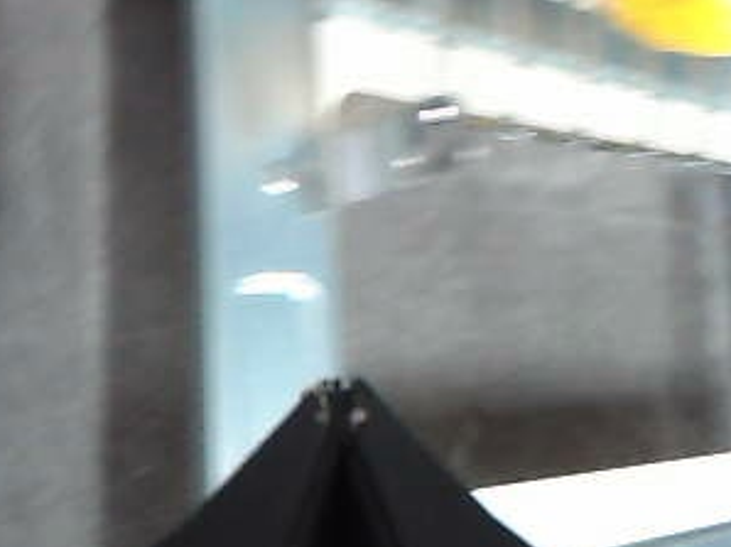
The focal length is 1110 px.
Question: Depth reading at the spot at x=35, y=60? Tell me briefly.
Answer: Depth: 23.3 centimeters.

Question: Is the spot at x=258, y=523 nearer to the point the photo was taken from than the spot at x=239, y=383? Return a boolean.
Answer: true

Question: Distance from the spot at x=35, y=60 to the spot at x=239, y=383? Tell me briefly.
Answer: Straight line: 8.3 centimeters.

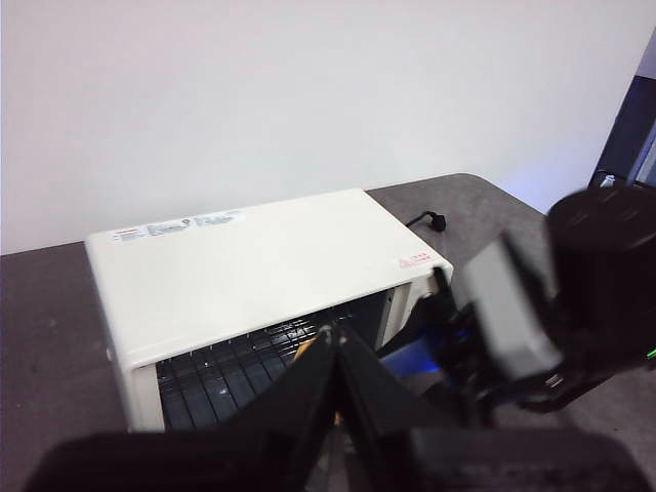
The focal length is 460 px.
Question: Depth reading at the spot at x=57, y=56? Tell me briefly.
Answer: Depth: 63.6 centimeters.

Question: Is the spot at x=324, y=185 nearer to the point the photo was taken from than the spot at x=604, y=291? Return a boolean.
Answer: false

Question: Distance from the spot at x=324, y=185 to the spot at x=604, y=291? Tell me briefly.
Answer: Straight line: 77.4 centimeters.

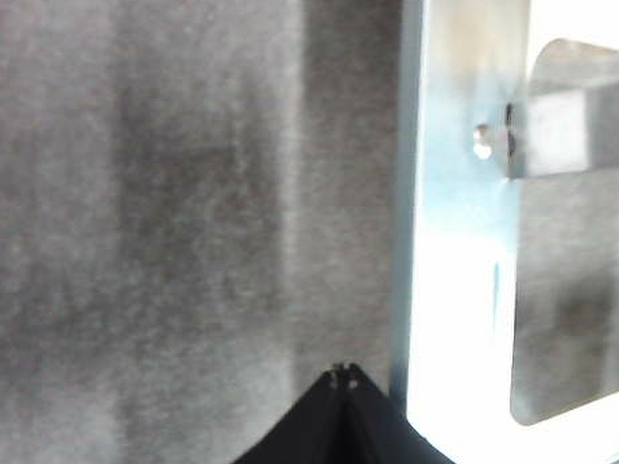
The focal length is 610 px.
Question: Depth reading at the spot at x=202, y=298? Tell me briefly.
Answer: Depth: 14.7 centimeters.

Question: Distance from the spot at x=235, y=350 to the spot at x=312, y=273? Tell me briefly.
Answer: Straight line: 2.8 centimeters.

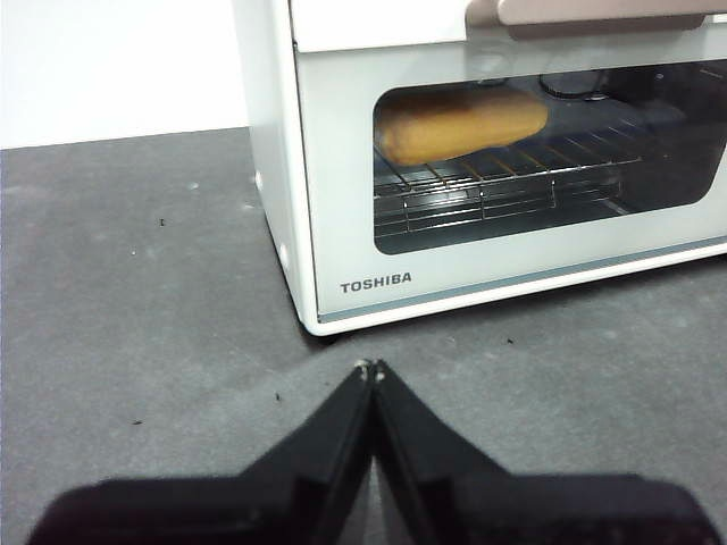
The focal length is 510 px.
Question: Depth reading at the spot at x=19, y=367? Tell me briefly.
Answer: Depth: 30.7 centimeters.

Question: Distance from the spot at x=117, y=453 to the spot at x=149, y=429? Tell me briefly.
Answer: Straight line: 1.8 centimeters.

